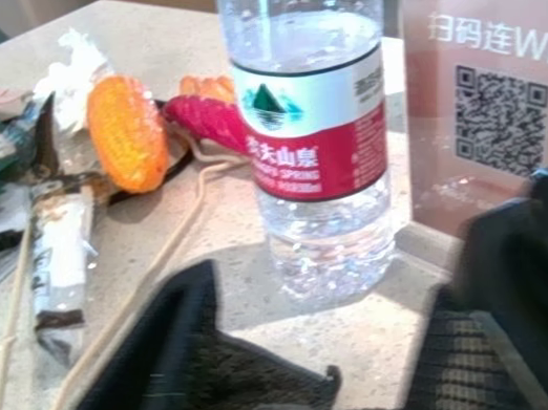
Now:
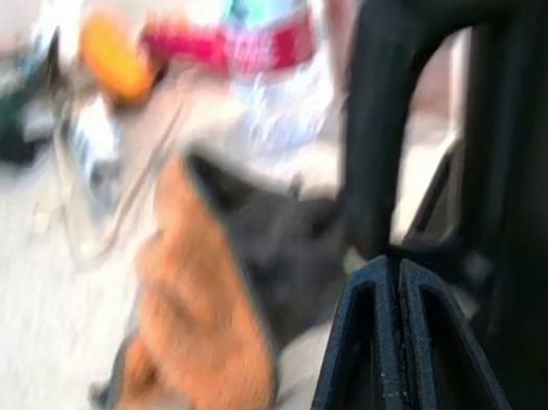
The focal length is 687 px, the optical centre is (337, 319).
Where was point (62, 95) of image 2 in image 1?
[41, 188]
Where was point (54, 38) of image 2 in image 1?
[45, 110]
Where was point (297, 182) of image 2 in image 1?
[335, 363]
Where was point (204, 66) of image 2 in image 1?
[237, 157]
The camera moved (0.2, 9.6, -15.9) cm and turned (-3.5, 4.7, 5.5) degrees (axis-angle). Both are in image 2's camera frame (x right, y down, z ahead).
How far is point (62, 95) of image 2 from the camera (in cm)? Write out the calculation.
Same point in image 1: (41, 188)
Lens distortion: small
Without the rotation = (41, 188) rotated by (3.5, -4.7, -5.5) degrees = (-47, 171)
Parallax in x = -47 - 62 = -109 px
Pixels from centre = -47 - 337 = -384 px
Depth = (focal length * move right - pixels from centre * move ahead) / parallax = (687 * 0.2 - (-384) * (-15.9)) / (-109) = (137.4 - 6105.6) / (-109) = -5968.2 / (-109) = 54.8 cm
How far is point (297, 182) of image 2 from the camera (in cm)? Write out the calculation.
Same point in image 1: (335, 363)
Lens distortion: small
Without the rotation = (335, 363) rotated by (3.5, -4.7, -5.5) degrees = (281, 324)
Parallax in y = 324 - 182 = 142 px
Pixels from centre = 324 - 319 = 5 px
Depth = (focal length * move down - pixels from centre * move ahead) / parallax = (687 * 9.6 - 5 * (-15.9)) / 142 = (6595.2 - (-79.5)) / 142 = 6674.7 / 142 = 47.0 cm
